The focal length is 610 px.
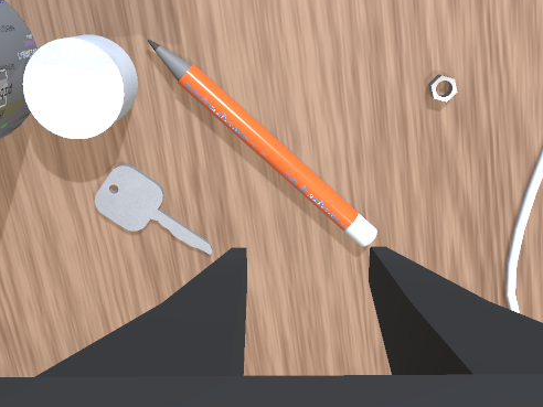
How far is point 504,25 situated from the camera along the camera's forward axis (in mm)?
242

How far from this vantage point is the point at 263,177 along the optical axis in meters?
0.262

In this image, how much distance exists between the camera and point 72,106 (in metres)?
0.226

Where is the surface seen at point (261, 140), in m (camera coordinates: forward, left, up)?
(0.246, 0.004, 0.026)

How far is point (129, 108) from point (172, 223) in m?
0.053

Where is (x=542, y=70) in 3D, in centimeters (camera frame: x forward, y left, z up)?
(24.8, -11.1, 5.5)

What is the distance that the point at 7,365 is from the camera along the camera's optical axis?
291mm

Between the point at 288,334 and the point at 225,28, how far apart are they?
141 millimetres

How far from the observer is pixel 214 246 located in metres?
0.272

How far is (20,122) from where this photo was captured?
24.5 cm

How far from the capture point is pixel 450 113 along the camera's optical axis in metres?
0.253

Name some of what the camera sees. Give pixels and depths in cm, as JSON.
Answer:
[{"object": "cap", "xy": [80, 85], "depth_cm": 22.4}, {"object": "key", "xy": [140, 204], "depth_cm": 26.2}, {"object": "pen", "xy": [267, 147], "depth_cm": 24.7}, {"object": "nut", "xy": [448, 93], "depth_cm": 24.8}]

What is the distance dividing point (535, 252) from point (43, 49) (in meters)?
0.222

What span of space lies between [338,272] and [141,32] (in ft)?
0.441

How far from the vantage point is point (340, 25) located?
24.2 cm
